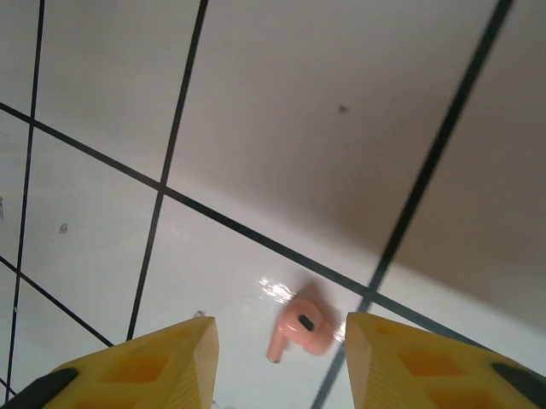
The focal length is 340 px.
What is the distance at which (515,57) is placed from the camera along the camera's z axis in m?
0.091

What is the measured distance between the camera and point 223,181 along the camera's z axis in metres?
0.138

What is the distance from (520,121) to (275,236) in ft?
0.281

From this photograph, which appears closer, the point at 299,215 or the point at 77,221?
the point at 299,215

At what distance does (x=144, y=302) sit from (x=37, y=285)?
93 millimetres

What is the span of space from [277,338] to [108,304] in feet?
0.340

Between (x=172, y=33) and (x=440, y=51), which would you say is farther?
(x=172, y=33)

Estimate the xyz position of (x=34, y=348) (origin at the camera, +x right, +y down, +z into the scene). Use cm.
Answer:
(-16.0, 9.5, 22.4)

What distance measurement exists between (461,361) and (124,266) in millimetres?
156

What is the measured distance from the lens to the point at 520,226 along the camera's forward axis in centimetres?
9.7

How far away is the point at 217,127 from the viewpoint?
136mm

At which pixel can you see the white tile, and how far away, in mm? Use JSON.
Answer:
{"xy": [213, 273], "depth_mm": 148}

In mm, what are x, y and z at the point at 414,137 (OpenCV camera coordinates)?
(44, -22, 105)

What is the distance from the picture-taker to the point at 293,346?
0.136 metres

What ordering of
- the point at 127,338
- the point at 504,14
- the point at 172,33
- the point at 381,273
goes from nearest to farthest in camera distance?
the point at 504,14, the point at 381,273, the point at 172,33, the point at 127,338

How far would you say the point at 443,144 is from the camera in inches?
4.02

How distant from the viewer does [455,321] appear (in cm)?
10.8

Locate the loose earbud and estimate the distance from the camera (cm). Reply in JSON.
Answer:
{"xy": [300, 331], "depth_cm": 11.8}

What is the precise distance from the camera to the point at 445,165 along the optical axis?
0.103 m
